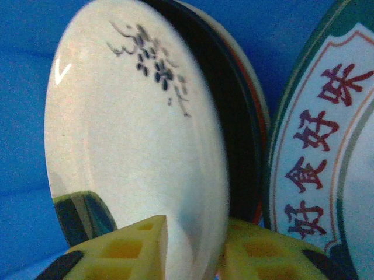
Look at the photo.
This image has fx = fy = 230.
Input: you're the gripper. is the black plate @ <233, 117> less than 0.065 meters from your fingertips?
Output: Yes
